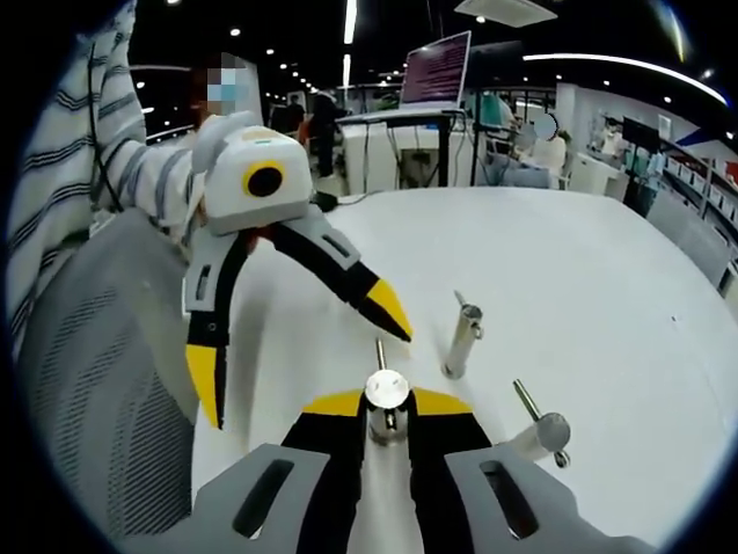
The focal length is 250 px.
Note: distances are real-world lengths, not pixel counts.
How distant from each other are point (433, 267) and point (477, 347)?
0.375 ft

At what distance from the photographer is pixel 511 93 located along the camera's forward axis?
3.360 meters

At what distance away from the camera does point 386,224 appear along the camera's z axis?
0.366 m

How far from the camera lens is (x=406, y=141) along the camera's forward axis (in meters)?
1.702

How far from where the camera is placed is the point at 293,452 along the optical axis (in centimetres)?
5.8

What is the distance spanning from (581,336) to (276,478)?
0.853 ft

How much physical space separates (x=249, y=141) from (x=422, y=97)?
2.248 feet

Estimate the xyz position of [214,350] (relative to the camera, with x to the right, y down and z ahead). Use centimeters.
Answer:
(-8.8, 4.1, 11.6)

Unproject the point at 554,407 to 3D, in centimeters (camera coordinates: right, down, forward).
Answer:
(13.6, 9.6, 12.4)

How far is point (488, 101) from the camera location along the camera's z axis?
1268mm

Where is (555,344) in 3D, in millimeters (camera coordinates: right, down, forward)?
(166, 60, 167)

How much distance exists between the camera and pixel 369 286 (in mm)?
176

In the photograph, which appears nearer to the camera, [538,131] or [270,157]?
[270,157]

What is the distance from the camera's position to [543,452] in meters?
0.062

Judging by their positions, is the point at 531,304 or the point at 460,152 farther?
the point at 460,152

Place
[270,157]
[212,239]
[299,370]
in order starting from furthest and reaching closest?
1. [299,370]
2. [212,239]
3. [270,157]

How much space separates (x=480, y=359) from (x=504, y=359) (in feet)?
0.070

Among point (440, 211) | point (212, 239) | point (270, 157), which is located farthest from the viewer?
point (440, 211)

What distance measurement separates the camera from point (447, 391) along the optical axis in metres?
0.154

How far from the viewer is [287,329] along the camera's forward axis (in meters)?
0.213

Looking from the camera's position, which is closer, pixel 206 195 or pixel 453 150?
pixel 206 195

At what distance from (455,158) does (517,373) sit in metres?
1.969

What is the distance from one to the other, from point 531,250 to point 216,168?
0.360 metres
